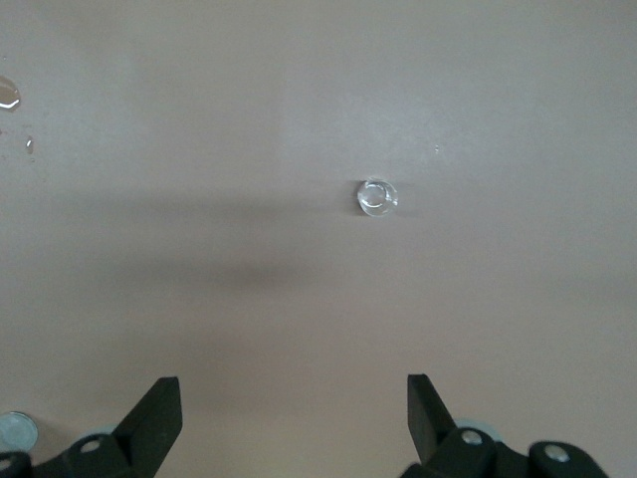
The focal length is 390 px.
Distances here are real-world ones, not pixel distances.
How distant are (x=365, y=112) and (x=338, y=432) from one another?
49.8 centimetres

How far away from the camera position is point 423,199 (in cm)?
54.7

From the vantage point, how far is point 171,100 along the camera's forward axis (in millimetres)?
526

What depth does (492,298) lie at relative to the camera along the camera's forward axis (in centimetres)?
57.4

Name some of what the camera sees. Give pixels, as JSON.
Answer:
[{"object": "small clear glass cup", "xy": [377, 197]}]

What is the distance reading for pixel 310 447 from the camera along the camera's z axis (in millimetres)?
629

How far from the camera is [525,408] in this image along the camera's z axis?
1.997 ft

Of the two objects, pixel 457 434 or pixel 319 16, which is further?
pixel 319 16

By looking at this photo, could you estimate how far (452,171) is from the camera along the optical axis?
539mm

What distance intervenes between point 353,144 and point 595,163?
0.340 metres

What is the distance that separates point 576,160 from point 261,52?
460 mm

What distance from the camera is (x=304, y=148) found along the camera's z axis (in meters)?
0.536

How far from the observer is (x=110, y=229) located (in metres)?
0.563

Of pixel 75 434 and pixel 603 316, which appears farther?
pixel 75 434

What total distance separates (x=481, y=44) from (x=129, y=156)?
1.656 ft

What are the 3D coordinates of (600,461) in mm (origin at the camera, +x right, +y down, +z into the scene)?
(457, 361, 625)

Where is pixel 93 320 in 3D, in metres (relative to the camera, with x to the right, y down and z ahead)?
(-0.352, 0.123, 0.591)

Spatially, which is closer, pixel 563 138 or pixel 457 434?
pixel 457 434
